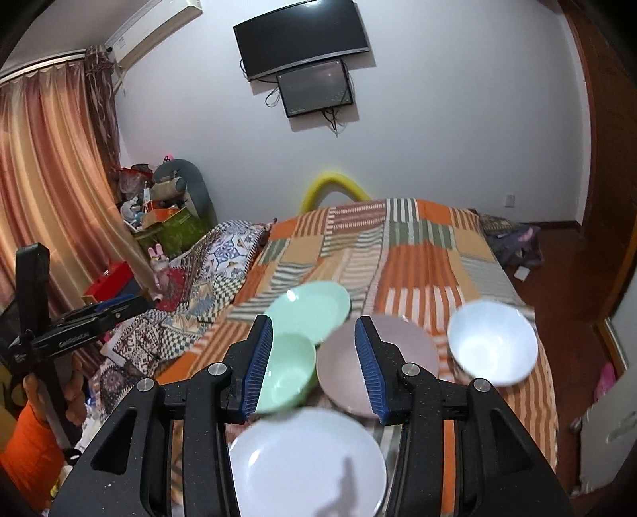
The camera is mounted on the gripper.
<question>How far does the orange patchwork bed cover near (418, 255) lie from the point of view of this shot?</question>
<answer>Roughly 54.7 centimeters.</answer>
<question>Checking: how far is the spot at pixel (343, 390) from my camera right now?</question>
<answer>Roughly 29.0 centimeters.</answer>
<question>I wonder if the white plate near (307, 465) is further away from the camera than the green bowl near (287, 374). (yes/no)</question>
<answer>No.</answer>
